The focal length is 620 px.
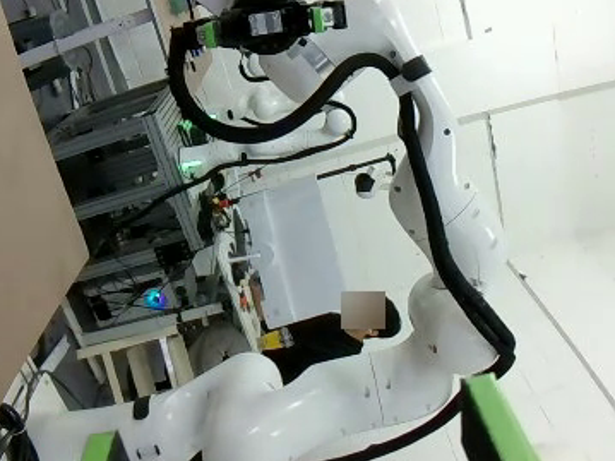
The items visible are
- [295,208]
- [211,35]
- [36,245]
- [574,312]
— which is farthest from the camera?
[574,312]

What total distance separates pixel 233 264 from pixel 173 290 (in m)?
0.293

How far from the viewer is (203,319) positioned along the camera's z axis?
105.29 inches

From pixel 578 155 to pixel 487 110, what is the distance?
0.741 m

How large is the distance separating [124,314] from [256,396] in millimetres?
1957

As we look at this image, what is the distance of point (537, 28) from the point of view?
364.6cm

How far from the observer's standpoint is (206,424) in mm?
809

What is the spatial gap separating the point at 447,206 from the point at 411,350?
0.662ft

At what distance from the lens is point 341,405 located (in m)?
0.802

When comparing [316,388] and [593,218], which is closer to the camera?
[316,388]

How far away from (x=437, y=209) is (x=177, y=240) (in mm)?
1977

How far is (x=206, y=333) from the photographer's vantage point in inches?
108.85

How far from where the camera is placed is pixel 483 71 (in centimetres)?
376.9

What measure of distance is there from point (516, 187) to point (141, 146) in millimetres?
2673

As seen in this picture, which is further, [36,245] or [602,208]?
[602,208]

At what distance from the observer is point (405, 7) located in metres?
3.626

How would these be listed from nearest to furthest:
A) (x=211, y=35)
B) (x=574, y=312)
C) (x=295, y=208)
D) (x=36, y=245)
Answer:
(x=211, y=35) < (x=36, y=245) < (x=295, y=208) < (x=574, y=312)

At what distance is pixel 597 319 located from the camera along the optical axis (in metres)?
3.415

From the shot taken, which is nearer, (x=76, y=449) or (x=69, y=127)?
(x=76, y=449)

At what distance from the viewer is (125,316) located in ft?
8.601

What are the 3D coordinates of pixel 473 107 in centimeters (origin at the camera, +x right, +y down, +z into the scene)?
(107.8, -79.3, 386.9)

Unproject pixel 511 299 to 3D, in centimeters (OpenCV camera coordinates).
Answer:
(131.6, 43.4, 384.3)

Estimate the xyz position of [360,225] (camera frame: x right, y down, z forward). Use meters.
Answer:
(0.351, -0.034, 4.077)
